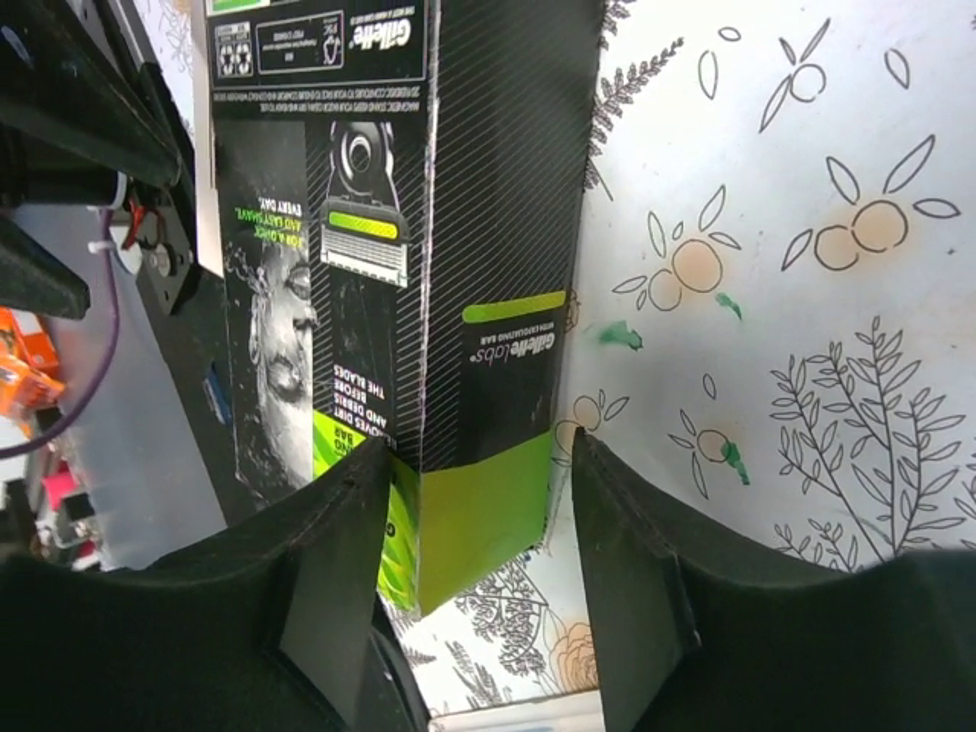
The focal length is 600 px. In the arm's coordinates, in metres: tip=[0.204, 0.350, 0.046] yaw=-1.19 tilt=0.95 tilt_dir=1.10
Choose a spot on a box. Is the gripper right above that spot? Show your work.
Box: pixel (401, 138)
Going straight down, the gripper lands at: (483, 449)
Gap right in the picture ≈ -0.002 m
Gap up in the picture ≈ 0.072 m
Picture right, in the arm's axes = (cos(yaw), sin(yaw)) = (cos(-1.19), sin(-1.19)) = (0.372, -0.928)
Picture up, in the arm's axes = (-sin(yaw), cos(yaw)) = (0.928, 0.372)
Move = gap right × picture right + gap up × picture up = -0.002 × (0.372, -0.928) + 0.072 × (0.928, 0.372) = (0.066, 0.029) m
Goal = tip + move = (0.204, 0.350) + (0.066, 0.029) = (0.270, 0.379) m
Length of the move = √(0.066² + 0.029²) = 0.072 m
Lined up (within 0.02 m)? 0.072 ≥ 0.02, so no
